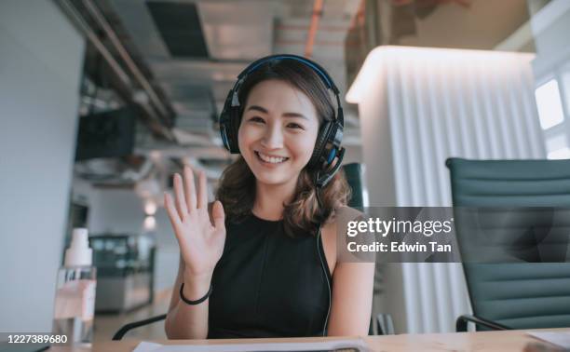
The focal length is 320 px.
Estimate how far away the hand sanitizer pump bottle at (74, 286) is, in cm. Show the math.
Edges: (78, 227), (72, 345)
Actual size ≈ 19.7 cm
Apparent size = √((78 - 72)² + (345 - 227)²) = 118 px
Depth = focal length · actual size / apparent size = 320 · 19.7 / 118 = 53.4 cm
